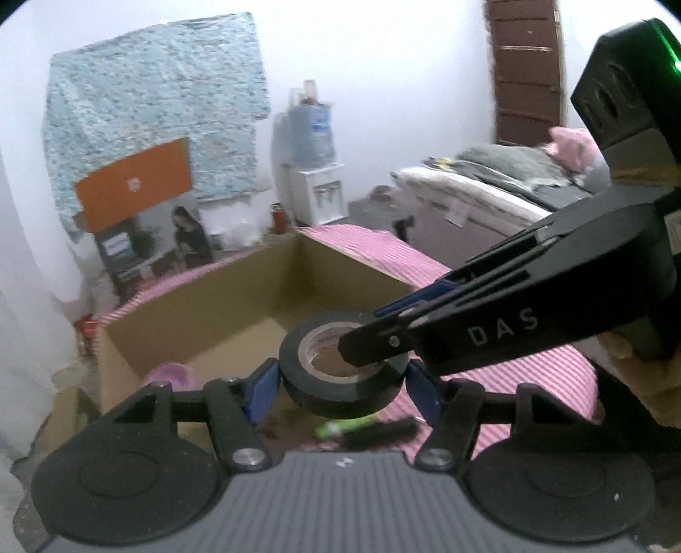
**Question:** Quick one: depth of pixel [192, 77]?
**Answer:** 1.41 m

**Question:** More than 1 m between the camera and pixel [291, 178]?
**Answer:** yes

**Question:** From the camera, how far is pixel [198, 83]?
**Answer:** 1.45 m

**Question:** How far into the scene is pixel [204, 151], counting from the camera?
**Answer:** 1.68 m

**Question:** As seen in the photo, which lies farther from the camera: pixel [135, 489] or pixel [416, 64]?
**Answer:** pixel [416, 64]

